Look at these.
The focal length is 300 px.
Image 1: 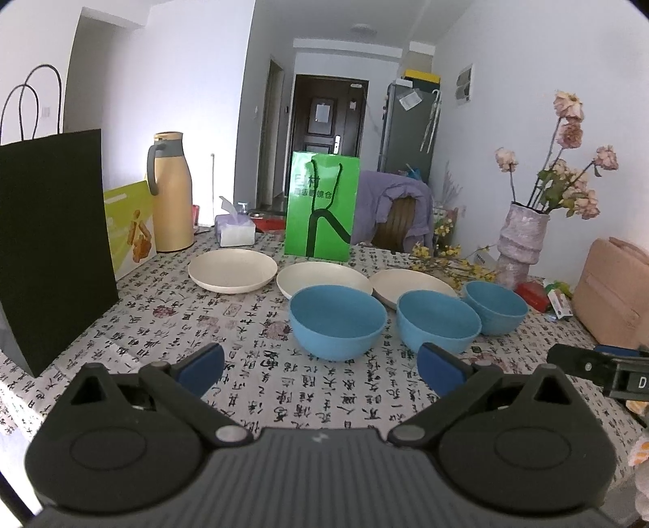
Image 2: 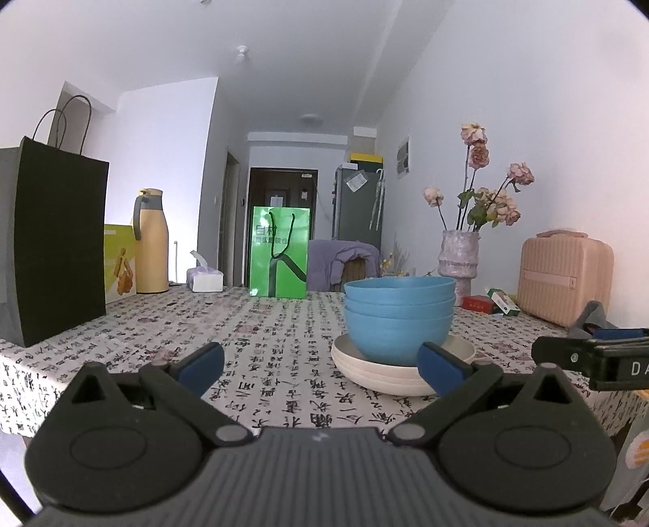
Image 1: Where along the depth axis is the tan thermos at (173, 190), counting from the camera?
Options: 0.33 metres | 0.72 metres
0.72 metres
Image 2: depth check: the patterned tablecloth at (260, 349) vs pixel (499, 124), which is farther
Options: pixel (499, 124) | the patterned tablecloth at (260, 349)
pixel (499, 124)
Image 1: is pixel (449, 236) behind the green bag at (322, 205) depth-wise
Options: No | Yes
Yes
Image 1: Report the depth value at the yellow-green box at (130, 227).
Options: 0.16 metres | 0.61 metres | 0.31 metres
0.61 metres
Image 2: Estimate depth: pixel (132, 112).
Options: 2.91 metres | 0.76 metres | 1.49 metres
2.91 metres
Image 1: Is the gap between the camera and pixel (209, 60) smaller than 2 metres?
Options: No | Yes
No
